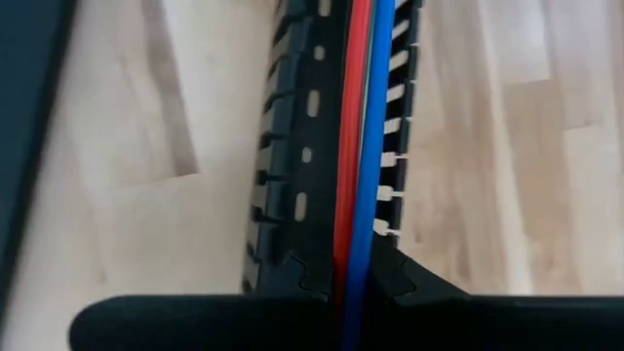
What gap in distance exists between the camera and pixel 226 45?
13.9cm

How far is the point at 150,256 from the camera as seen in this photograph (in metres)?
0.13

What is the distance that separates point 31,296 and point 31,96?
7.7 cm

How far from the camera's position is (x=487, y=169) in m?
0.18

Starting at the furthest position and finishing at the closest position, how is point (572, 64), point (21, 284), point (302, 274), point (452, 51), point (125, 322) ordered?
1. point (572, 64)
2. point (452, 51)
3. point (21, 284)
4. point (302, 274)
5. point (125, 322)

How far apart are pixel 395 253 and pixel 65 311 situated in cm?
13.3

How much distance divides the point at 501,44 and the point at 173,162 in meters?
0.19

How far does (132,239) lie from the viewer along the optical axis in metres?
0.13

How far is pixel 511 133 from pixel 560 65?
2.24 inches

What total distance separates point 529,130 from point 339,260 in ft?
0.57

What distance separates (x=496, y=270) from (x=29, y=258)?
0.23 m

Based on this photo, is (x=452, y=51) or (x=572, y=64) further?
(x=572, y=64)

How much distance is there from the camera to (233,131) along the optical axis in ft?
0.46

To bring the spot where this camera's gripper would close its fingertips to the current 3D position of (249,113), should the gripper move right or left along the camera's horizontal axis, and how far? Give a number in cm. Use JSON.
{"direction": "left", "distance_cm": 4.0}

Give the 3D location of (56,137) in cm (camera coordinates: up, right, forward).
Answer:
(1.6, -10.1, 12.2)

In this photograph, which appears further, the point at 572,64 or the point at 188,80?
the point at 572,64

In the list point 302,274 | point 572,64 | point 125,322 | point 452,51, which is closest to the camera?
point 125,322

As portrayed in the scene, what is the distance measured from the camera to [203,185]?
0.14 m

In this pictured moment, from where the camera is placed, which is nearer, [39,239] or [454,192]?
[39,239]

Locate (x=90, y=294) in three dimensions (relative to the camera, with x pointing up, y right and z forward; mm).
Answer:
(-47, -91, 127)

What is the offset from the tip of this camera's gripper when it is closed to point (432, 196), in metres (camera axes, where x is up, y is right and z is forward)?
(0.010, 0.053, 0.060)

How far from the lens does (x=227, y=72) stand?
0.14 meters

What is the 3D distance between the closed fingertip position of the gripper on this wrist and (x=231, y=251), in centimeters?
5.9

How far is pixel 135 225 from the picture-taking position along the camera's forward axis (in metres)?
0.13

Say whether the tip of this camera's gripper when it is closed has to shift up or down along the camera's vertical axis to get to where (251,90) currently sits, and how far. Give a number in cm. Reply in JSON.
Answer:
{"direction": "up", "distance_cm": 5.9}

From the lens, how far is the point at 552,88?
191mm

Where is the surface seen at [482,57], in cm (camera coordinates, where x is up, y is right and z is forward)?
(6.9, 9.4, 17.7)
